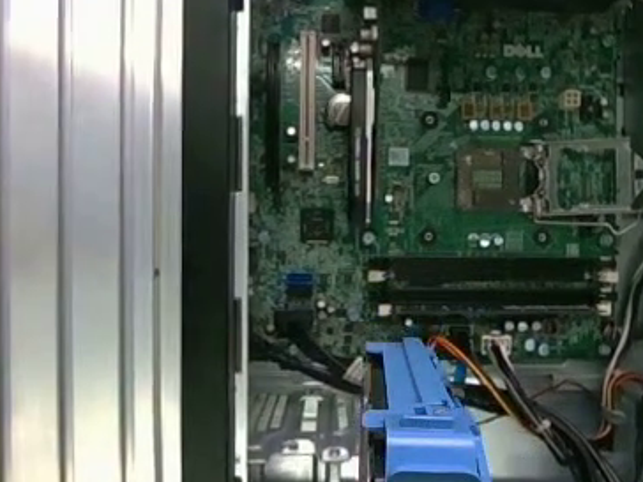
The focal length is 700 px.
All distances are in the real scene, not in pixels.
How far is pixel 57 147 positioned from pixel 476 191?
274 mm

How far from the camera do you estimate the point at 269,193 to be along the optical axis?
0.449 m

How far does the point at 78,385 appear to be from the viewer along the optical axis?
1.542 feet

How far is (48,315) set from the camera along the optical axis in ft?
1.545

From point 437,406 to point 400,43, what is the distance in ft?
1.097

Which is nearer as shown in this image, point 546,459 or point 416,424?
point 416,424

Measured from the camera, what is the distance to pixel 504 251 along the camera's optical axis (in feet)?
1.473

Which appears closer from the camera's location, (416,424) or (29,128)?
(416,424)

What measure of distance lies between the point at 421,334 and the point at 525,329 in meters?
0.067

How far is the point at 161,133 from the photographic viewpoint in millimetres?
470

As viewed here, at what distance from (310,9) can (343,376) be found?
23.2cm

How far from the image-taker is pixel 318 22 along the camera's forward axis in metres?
0.450

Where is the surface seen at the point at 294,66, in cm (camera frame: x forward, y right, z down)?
(44.7, -1.7, -11.0)

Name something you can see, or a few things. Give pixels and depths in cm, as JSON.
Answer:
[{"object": "motherboard", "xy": [488, 175], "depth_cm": 44.8}]

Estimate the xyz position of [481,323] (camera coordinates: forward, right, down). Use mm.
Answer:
(440, 102, 53)

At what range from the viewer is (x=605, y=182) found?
0.448 m

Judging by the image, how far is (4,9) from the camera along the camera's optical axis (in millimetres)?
472

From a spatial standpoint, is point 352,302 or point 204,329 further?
point 352,302
